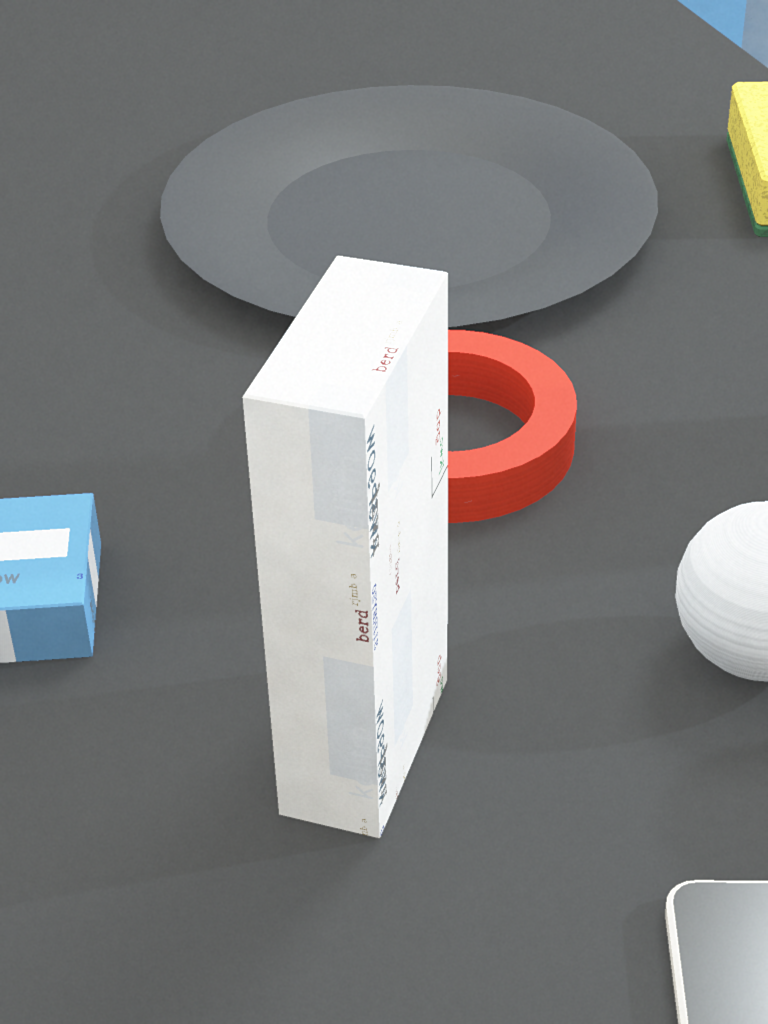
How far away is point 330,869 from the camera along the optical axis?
60.4 cm

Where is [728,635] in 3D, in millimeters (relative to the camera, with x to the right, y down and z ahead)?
(124, 44, 637)

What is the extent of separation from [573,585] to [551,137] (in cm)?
36.7

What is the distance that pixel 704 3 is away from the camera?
3.064 meters

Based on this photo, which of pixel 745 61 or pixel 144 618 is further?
pixel 745 61

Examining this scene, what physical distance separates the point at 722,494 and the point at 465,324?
15.5 centimetres

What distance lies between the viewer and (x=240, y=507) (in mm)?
760

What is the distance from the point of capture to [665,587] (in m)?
0.714

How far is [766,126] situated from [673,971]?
53.5 centimetres

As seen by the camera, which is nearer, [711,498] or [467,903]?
[467,903]

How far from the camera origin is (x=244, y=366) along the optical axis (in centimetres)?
84.4

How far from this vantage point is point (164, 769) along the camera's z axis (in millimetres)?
642

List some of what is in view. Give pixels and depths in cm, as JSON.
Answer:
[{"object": "plate", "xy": [412, 198], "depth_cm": 96.0}]

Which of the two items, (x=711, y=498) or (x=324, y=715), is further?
(x=711, y=498)

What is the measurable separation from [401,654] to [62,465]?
9.89 inches

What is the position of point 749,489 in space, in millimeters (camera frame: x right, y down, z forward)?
(157, -10, 762)

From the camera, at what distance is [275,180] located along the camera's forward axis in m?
0.975

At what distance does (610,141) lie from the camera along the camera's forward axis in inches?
38.55
